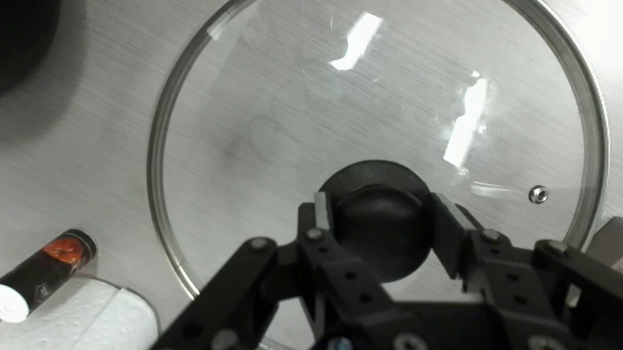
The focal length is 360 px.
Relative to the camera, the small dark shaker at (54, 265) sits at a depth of 34 centimetres.
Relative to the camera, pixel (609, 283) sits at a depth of 10 centimetres.
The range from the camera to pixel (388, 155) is 31 centimetres.
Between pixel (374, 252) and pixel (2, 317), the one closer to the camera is pixel (374, 252).
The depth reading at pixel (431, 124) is 30 centimetres.
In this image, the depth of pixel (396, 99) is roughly 29 centimetres.
